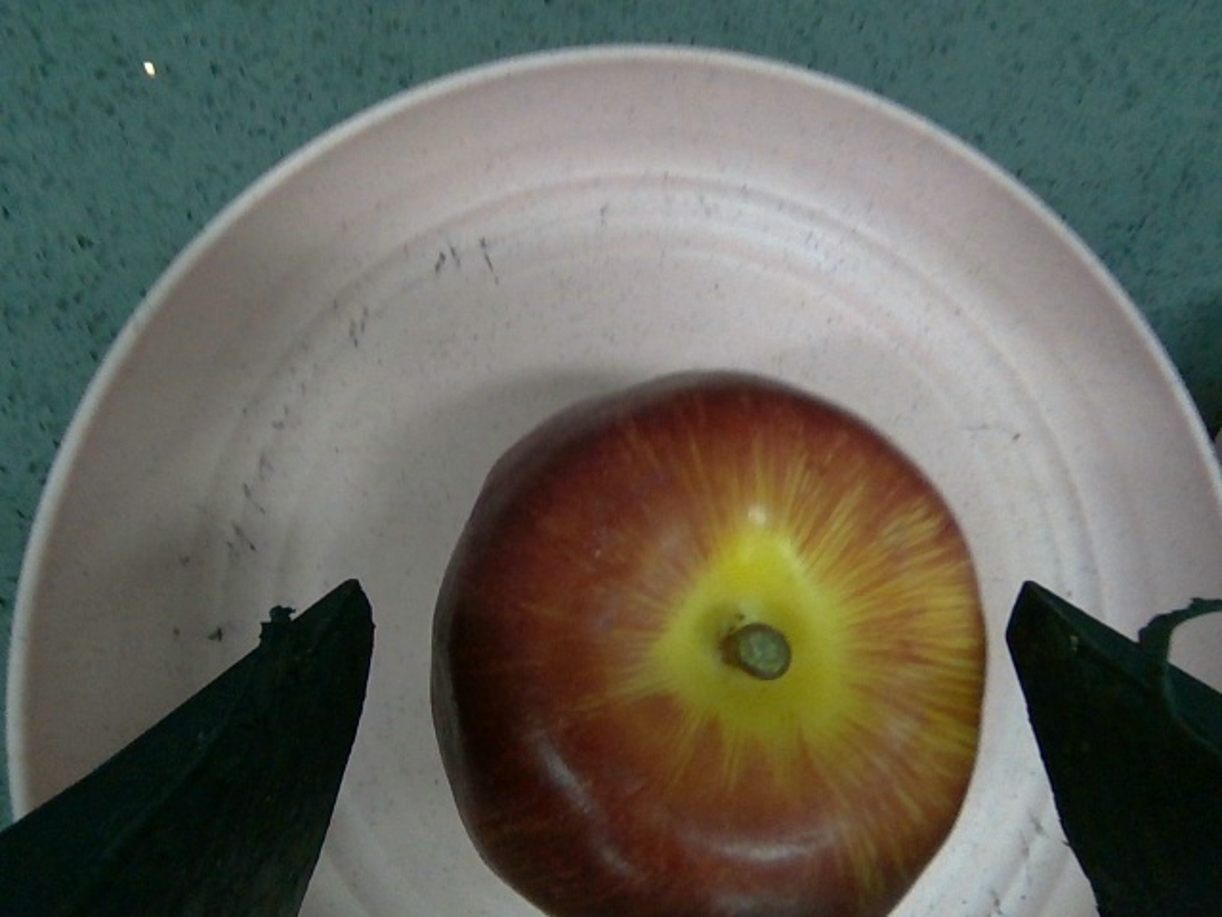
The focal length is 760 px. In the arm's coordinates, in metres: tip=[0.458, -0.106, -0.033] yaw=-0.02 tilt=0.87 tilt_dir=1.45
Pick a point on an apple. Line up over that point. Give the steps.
Apple: pixel (711, 621)
Where the gripper would land: (687, 607)
Gap right in the image ≈ -0.002 m
Gap up in the image ≈ -0.004 m
Image right, in the arm's axes = (cos(yaw), sin(yaw)) = (cos(-0.02), sin(-0.02)) = (1.000, -0.020)
Image up, in the arm's axes = (-sin(yaw), cos(yaw)) = (0.020, 1.000)
Move = gap right × image right + gap up × image up = -0.002 × (1.000, -0.020) + (-0.004) × (0.020, 1.000) = (-0.002, -0.004) m
New position = tip + move = (0.458, -0.106) + (-0.002, -0.004) = (0.456, -0.110) m
Distance to move = √((-0.002)² + (-0.004)²) = 0.004 m
Lined up to begin with (within 0.02 m)? 0.004 < 0.02, so yes
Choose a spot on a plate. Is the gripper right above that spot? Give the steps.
Plate: pixel (537, 234)
Where the gripper would land: (687, 607)
Gap right in the image ≈ -0.023 m
Gap up in the image ≈ 0.082 m
Image right, in the arm's axes = (cos(yaw), sin(yaw)) = (cos(-0.02), sin(-0.02)) = (1.000, -0.020)
Image up, in the arm's axes = (-sin(yaw), cos(yaw)) = (0.020, 1.000)
Move = gap right × image right + gap up × image up = -0.023 × (1.000, -0.020) + 0.082 × (0.020, 1.000) = (-0.021, 0.082) m
New position = tip + move = (0.458, -0.106) + (-0.021, 0.082) = (0.437, -0.024) m
Distance to move = √((-0.021)² + 0.082²) = 0.085 m
Lined up (within 0.02 m)? 0.085 ≥ 0.02, so no
